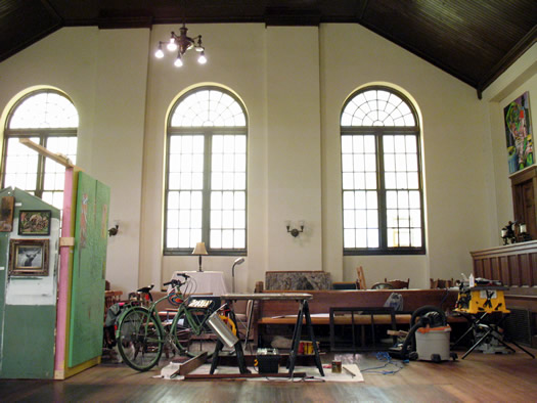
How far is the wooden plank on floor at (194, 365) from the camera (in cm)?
555.9
